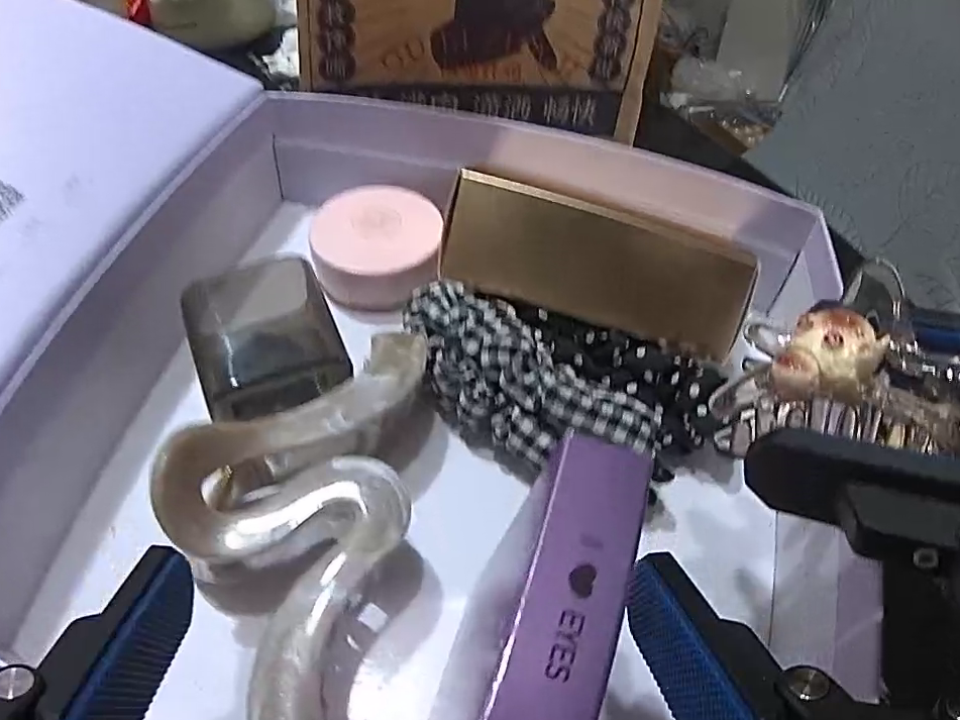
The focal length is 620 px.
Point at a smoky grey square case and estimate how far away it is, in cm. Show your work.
Location: (258, 337)
Endpoints: (194, 362), (330, 315)
Size in the image = sqrt((330 - 194)^2 + (362 - 315)^2) = 144 px
Physical size ≈ 4.3 cm
Depth = focal length * physical size / size in the image = 620 * 4.3 / 144 = 18.5 cm
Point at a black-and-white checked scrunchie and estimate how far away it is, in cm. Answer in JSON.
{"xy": [510, 377], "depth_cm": 17.3}
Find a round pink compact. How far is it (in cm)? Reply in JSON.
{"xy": [376, 244], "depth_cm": 21.6}
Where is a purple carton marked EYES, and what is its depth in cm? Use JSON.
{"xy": [542, 619], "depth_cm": 7.2}
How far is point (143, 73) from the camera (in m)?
0.202
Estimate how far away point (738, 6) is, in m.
1.255
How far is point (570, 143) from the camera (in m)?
0.205
